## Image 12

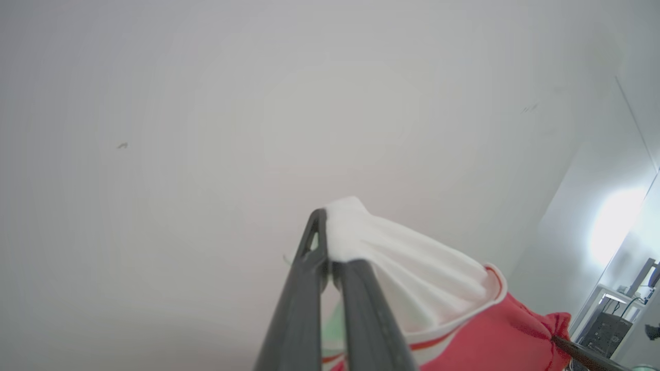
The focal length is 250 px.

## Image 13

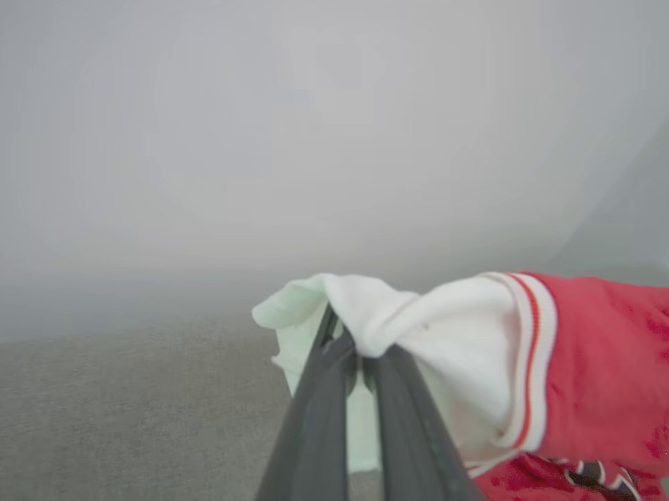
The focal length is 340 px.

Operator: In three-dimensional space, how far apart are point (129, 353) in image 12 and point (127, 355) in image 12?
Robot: 0.003 meters.
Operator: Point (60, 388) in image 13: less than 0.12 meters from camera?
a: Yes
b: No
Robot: b
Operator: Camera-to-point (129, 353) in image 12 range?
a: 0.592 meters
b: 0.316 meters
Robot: b
